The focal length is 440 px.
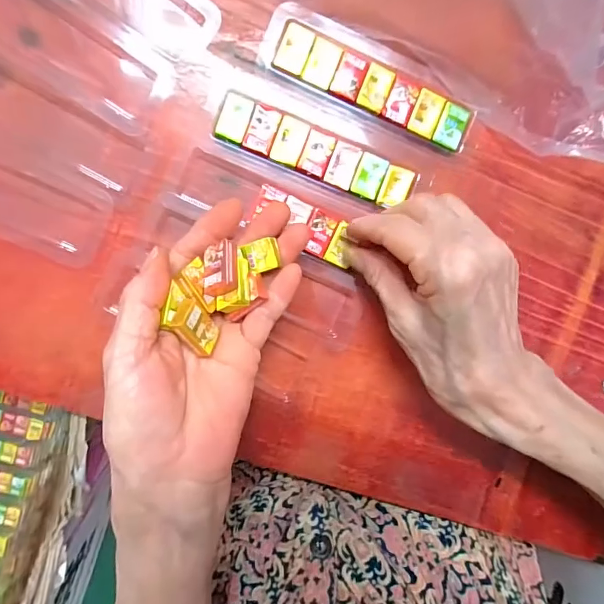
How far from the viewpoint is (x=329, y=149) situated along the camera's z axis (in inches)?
10.04

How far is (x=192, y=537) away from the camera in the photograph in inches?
8.12

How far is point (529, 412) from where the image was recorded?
0.215 metres

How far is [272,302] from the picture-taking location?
0.224 meters

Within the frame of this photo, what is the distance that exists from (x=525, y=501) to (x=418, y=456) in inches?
3.34

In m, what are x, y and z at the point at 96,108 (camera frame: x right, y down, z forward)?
(-0.118, -0.111, 0.250)

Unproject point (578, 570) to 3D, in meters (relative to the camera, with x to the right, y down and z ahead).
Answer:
(0.355, 0.346, 0.561)

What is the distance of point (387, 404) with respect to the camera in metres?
0.283

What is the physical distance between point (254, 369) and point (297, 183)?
11.1cm

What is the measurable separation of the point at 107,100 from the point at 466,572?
38.1 centimetres

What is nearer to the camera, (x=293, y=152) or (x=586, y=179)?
(x=293, y=152)

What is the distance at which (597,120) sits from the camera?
0.879ft

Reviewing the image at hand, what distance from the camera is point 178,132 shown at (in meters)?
0.251

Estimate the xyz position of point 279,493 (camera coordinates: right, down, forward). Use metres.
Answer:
(-0.018, 0.153, 0.347)

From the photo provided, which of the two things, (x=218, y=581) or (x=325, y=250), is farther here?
(x=218, y=581)

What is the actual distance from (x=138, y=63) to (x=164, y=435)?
0.206 metres

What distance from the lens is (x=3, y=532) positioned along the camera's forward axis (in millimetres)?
546

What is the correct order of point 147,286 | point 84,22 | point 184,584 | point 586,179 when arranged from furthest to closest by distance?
point 586,179
point 84,22
point 184,584
point 147,286

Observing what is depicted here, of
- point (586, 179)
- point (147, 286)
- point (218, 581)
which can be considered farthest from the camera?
point (218, 581)

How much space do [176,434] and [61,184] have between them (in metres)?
0.163

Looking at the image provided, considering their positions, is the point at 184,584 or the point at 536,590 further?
the point at 536,590

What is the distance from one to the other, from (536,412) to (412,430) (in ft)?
0.284

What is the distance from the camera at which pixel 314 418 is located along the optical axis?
0.277m
